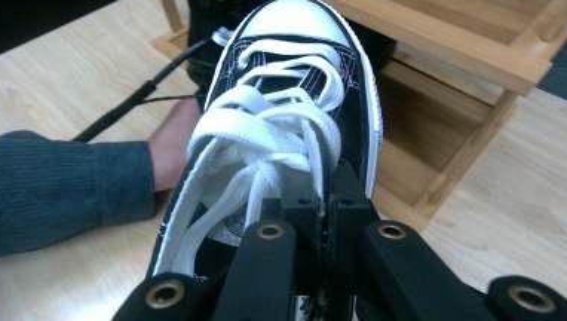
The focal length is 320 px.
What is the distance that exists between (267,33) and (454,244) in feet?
0.861

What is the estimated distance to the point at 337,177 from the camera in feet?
0.314

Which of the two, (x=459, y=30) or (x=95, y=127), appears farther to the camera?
(x=95, y=127)

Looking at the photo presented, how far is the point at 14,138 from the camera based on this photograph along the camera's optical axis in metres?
0.253

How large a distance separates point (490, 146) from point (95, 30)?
0.613m

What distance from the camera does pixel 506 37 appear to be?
7.10 inches

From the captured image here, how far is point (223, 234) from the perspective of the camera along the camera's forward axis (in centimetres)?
12.8

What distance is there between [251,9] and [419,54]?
266 mm

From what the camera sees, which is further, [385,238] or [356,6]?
[356,6]

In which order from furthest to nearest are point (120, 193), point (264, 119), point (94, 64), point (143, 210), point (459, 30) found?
point (94, 64) → point (143, 210) → point (120, 193) → point (459, 30) → point (264, 119)

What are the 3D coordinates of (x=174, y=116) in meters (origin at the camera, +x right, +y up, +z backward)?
(-0.105, 0.042, -0.310)

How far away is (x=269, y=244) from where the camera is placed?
0.223 feet

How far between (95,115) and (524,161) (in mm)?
521

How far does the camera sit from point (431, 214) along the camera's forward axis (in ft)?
1.022

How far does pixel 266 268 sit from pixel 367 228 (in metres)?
0.026

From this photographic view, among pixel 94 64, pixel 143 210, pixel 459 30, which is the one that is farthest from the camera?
pixel 94 64

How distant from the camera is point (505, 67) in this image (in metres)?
0.160

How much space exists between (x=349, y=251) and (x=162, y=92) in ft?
1.385

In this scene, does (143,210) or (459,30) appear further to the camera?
(143,210)

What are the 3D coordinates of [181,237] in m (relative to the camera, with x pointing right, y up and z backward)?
(-0.036, -0.027, -0.112)

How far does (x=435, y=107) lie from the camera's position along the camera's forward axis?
0.398m

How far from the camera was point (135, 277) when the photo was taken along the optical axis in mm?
296

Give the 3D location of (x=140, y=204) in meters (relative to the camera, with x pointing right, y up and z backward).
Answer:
(-0.131, -0.040, -0.292)
